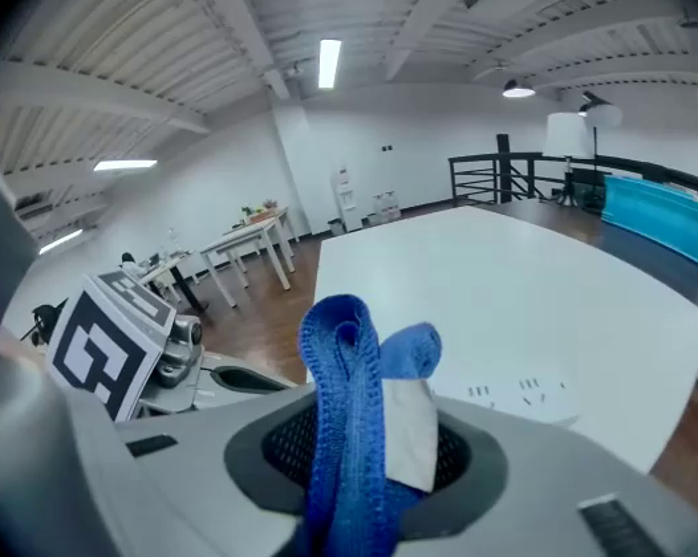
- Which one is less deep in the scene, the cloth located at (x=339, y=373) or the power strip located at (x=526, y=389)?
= cloth
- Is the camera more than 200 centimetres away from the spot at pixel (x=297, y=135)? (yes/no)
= Yes.
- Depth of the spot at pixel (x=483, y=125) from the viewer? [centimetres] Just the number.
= 301.9
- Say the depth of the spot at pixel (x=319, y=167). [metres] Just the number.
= 3.474
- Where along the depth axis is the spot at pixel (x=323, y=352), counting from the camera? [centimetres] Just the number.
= 8.6
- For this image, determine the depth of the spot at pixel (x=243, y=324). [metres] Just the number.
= 1.958
